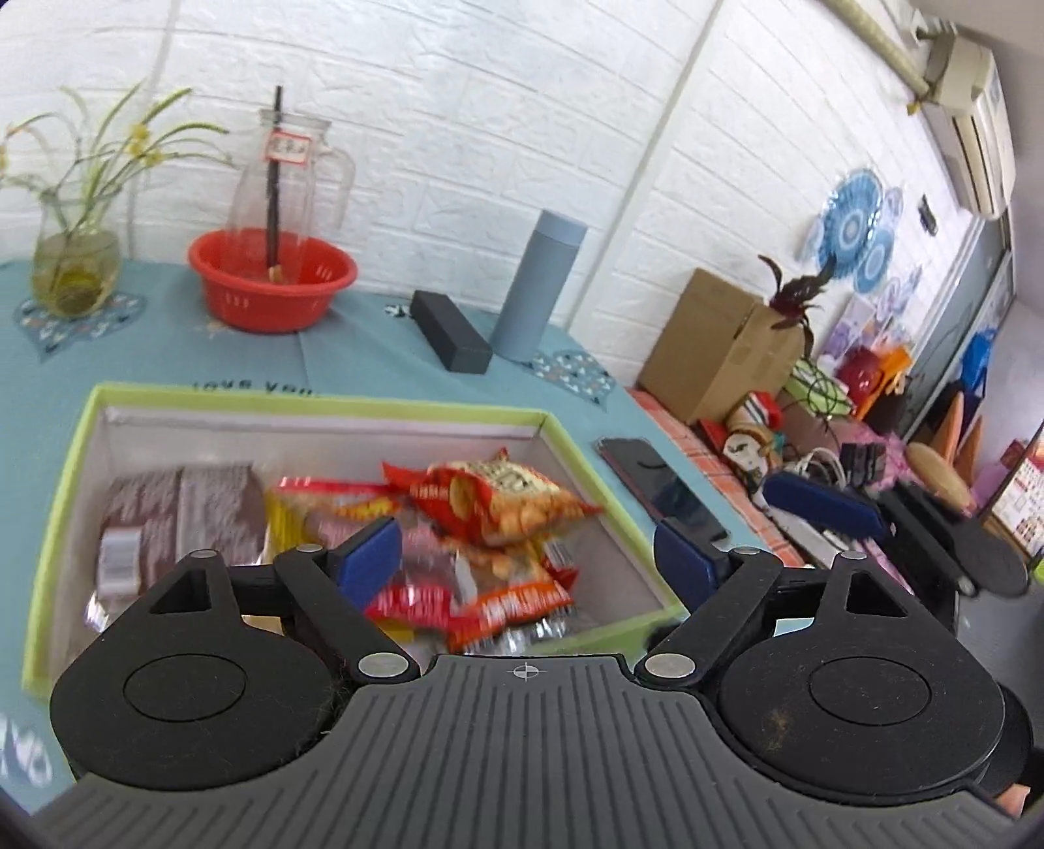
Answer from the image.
Input: If something struck the cardboard box at pixel (719, 349) on its right as seen in the photo, would the cardboard box at pixel (719, 349) move toward the middle or the edge of the frame?
Output: the middle
Input: Would a gripper nudging the cardboard box at pixel (719, 349) straight to the image's closest side edge push it right or left?
Output: right
